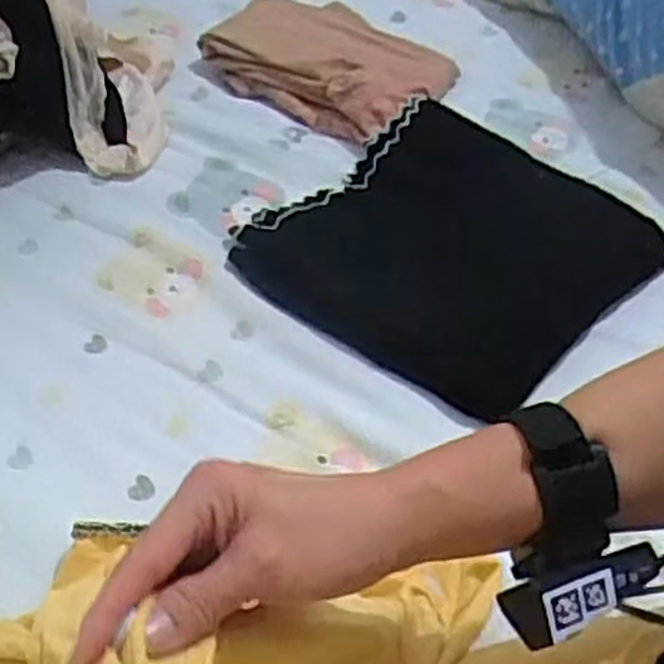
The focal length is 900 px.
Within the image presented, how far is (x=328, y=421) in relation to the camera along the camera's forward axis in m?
0.671

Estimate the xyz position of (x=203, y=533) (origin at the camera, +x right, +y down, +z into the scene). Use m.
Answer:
(-0.052, 0.081, 0.352)

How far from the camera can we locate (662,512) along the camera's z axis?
1.371ft

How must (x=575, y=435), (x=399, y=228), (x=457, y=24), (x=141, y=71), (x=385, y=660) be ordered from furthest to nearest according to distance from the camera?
1. (x=457, y=24)
2. (x=141, y=71)
3. (x=399, y=228)
4. (x=385, y=660)
5. (x=575, y=435)

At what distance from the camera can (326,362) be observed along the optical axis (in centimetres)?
71.1

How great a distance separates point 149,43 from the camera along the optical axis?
1017 mm

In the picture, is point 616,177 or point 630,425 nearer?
point 630,425

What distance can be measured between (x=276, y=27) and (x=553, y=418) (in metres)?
0.700

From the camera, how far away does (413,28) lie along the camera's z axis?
1.070 metres

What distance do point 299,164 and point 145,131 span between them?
156 mm

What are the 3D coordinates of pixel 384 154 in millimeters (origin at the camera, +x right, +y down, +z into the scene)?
(47, -167, 867)

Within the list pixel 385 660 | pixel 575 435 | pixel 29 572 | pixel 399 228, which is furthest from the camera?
pixel 399 228

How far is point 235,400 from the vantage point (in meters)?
0.689

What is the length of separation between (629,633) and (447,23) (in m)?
0.793

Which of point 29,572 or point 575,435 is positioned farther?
point 29,572

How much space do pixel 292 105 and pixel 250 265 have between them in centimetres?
23.1

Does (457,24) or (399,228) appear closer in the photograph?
(399,228)

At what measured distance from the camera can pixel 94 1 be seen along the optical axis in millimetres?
1064

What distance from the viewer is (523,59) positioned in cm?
99.0

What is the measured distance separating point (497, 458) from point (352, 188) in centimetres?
49.6

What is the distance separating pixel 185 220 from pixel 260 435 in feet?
0.862

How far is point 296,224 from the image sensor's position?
32.09 inches

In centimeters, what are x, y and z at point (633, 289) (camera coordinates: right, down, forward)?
(25.2, -3.4, 78.3)
